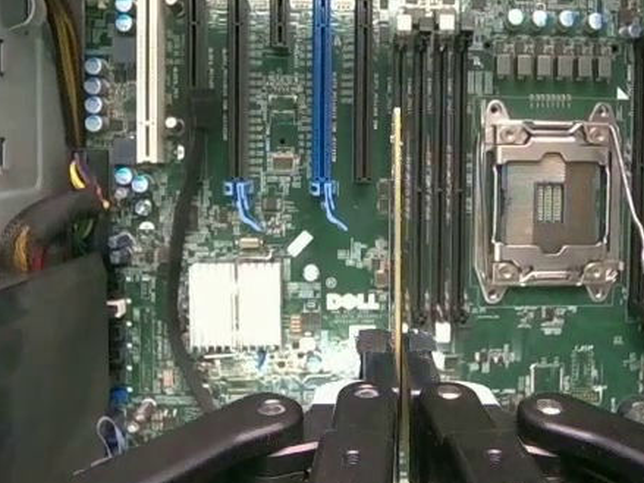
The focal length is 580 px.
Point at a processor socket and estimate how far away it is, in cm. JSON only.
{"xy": [546, 182], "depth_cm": 29.4}
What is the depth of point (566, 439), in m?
0.094
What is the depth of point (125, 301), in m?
0.285
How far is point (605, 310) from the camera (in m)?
0.301
